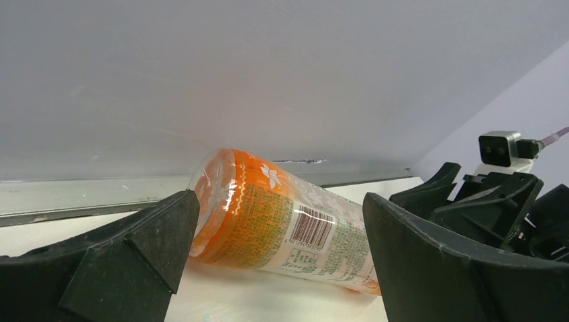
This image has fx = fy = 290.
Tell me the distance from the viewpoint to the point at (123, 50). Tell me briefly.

Looks like 0.137 m.

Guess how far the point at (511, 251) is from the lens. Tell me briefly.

0.342 m or so.

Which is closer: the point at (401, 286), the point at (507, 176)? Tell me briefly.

The point at (401, 286) is the nearer one.

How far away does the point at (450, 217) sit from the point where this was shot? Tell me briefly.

It's about 0.301 m away.

